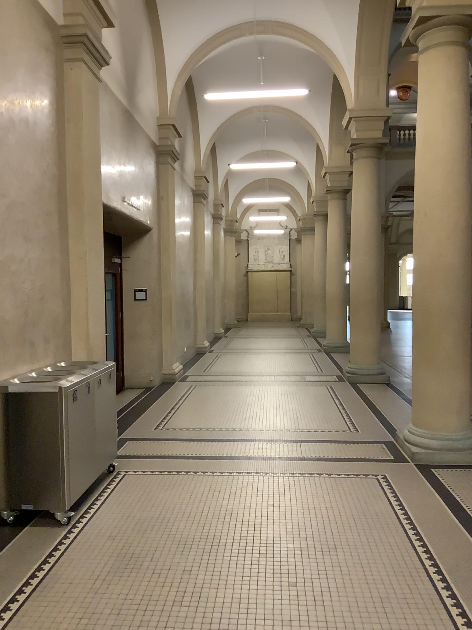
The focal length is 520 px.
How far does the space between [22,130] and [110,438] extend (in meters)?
2.63

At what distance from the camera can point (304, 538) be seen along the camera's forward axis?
3422 millimetres

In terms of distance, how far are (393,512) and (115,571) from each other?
198cm

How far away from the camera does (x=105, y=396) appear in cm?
439

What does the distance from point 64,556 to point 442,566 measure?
2289 millimetres

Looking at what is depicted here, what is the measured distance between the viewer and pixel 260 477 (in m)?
4.52

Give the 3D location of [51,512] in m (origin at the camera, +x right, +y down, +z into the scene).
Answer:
(-1.32, 1.47, 3.77)

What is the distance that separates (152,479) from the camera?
4.49m

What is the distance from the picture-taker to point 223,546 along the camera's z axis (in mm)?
3342

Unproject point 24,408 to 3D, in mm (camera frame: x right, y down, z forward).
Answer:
(-1497, 714, 3721)

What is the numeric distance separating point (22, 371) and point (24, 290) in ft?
2.17

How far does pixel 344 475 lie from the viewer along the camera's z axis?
453 cm

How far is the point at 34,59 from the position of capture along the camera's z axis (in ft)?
14.4

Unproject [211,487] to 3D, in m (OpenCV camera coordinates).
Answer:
(-0.19, 1.48, 4.32)

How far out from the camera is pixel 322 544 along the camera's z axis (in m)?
3.36

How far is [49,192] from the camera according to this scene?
4.87 meters
